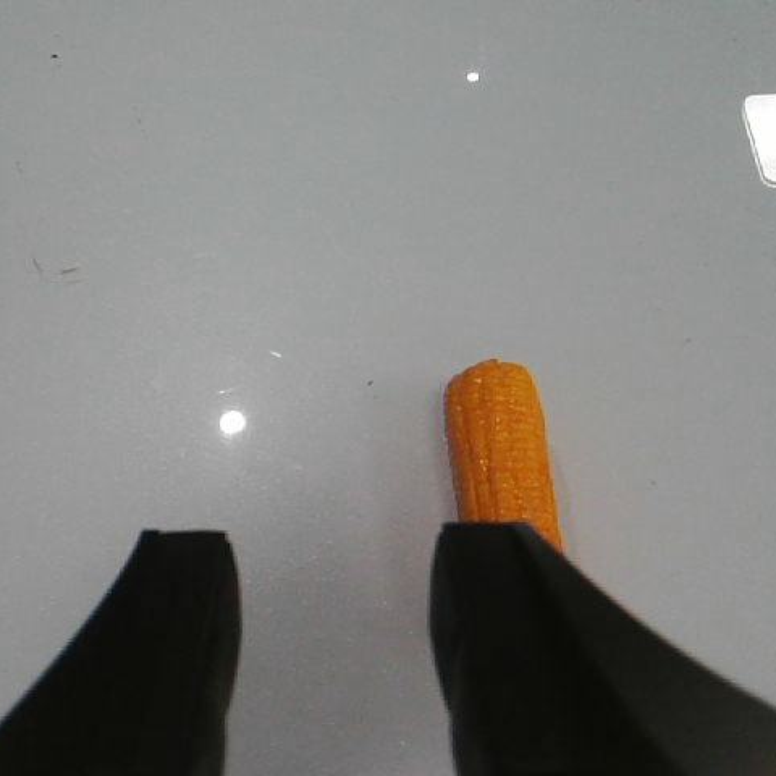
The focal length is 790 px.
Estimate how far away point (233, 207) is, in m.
0.50
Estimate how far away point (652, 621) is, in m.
0.34
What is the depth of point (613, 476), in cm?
37.2
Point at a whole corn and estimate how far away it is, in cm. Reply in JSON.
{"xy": [492, 404], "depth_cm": 35.0}
